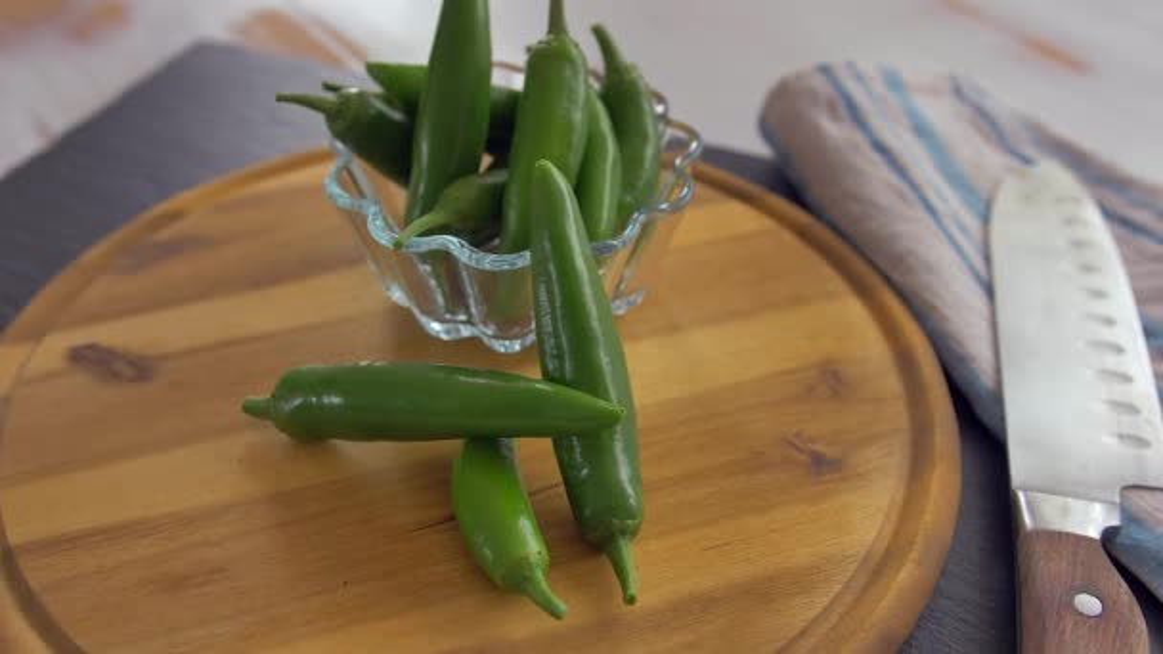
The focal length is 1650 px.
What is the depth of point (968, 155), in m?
0.65
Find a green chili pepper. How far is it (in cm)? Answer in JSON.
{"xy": [588, 371], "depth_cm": 47.3}
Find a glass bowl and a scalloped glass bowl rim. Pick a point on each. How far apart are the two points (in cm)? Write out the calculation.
Glass bowl: at (486, 276), depth ≈ 51.2 cm
Scalloped glass bowl rim: at (523, 257), depth ≈ 49.9 cm
Difference in the image plane ≈ 1.3 cm
Depth difference = 51.2 − 49.9 = 1.3 cm
Total distance = √(difference in the image plane² + depth difference²) = √(1.3² + 1.3²) = 1.8 cm
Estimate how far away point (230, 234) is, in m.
0.60
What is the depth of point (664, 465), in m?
0.50
